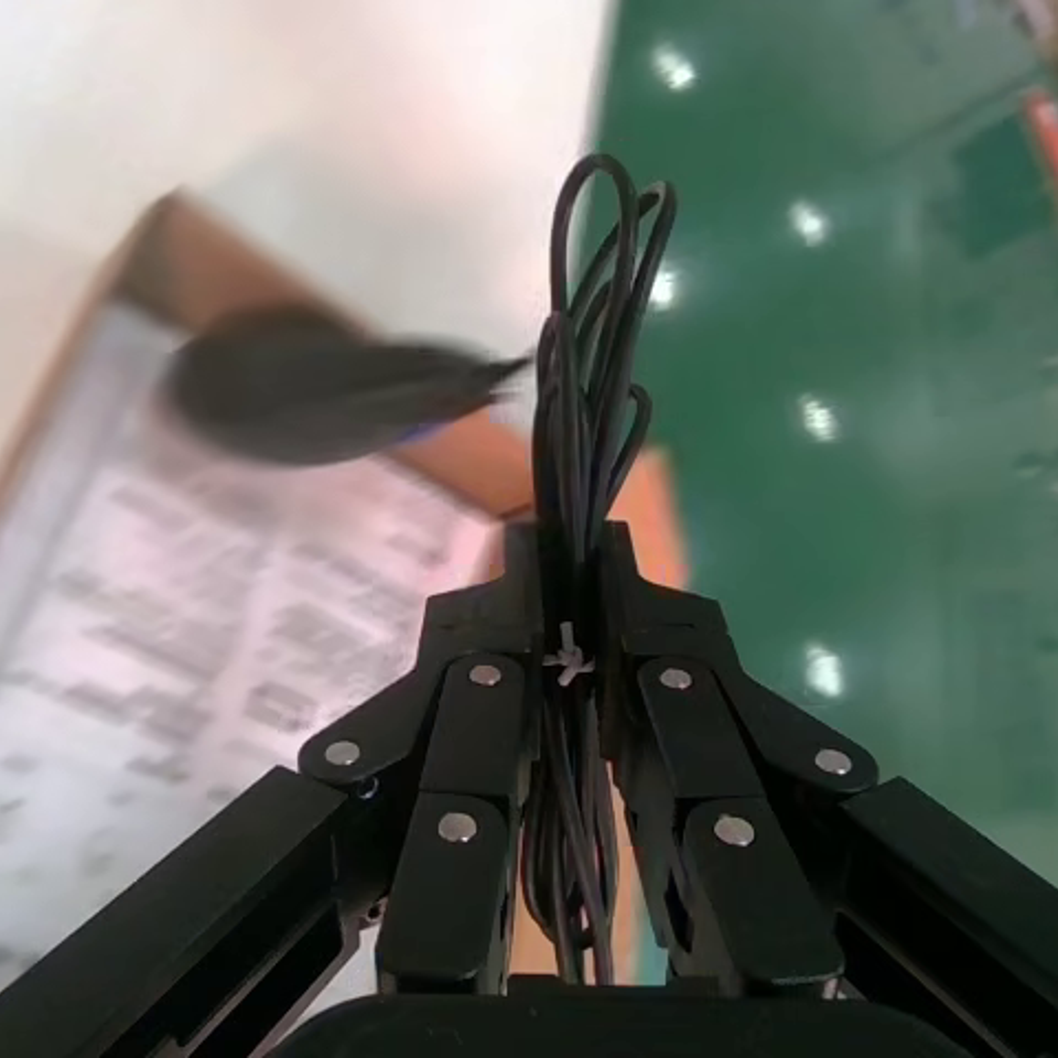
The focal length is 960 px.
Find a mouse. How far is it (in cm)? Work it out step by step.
Location: (311, 386)
Opposite edges: (323, 464), (356, 327)
Span in pixels = sqrt((356 - 323)^2 + (464 - 327)^2) = 141 px
Physical span ≈ 4.4 cm
Depth = focal length * physical span / span in pixels = 960 * 4.4 / 141 = 30.0 cm
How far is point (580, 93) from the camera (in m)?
0.501
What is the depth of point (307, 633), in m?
0.315
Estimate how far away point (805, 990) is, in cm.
7.5
